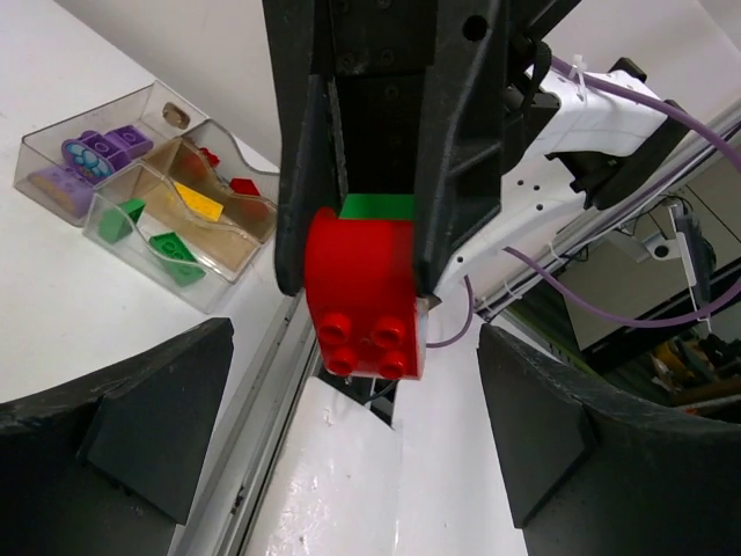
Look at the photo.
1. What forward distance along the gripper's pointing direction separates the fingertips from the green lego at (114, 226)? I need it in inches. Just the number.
9.5
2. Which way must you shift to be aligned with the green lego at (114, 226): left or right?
left
